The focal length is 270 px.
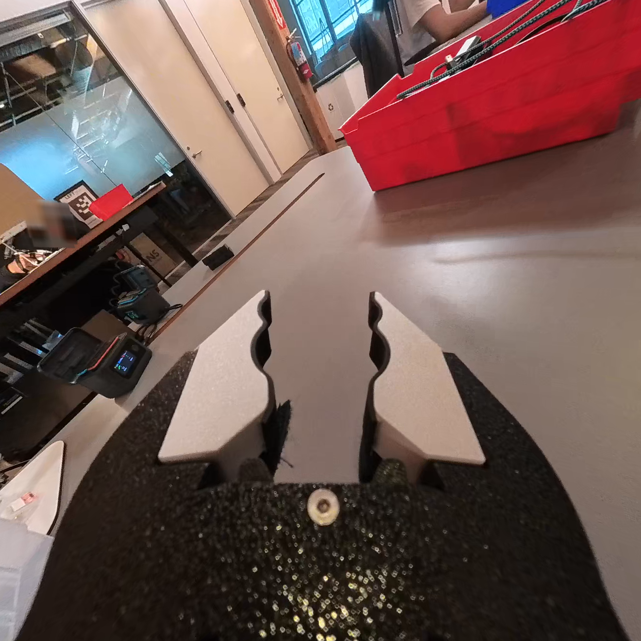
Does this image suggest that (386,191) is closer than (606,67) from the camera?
No

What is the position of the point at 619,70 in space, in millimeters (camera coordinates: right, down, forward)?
(246, -205, 221)

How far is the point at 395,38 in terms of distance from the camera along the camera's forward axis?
1439 millimetres

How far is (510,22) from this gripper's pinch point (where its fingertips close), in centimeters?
49.5

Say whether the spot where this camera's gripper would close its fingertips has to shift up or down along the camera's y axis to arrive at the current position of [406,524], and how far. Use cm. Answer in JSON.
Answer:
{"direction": "down", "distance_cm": 5.1}

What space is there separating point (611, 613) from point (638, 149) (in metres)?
0.348

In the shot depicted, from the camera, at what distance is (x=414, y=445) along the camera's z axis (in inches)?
2.53

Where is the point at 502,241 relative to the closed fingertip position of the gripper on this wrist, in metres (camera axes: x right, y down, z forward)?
(0.156, -0.053, 0.078)

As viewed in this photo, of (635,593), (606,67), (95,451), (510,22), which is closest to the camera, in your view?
(635,593)

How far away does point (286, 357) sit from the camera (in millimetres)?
262

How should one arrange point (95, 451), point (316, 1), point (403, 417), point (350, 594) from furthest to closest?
1. point (316, 1)
2. point (95, 451)
3. point (403, 417)
4. point (350, 594)

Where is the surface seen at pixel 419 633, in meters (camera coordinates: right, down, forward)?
(0.014, 0.043, 0.037)

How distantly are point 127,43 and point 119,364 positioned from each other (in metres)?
4.477

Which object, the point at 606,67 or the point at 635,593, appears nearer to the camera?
the point at 635,593

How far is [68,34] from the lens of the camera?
2.691 metres

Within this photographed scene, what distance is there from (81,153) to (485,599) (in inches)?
166.59

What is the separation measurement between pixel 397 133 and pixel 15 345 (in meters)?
2.066

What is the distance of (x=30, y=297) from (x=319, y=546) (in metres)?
1.858

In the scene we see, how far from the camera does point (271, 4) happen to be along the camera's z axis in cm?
264.3

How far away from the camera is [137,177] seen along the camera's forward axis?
322.9 centimetres

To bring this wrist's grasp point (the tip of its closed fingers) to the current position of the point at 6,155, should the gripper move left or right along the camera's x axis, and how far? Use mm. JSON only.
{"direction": "left", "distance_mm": 2930}

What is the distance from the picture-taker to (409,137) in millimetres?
337

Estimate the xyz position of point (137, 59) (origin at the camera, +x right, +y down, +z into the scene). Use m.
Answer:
(-2.074, -2.964, 3.052)

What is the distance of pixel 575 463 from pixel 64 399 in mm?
652

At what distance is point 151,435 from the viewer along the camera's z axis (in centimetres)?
6.6

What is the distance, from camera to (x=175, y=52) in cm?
329.5
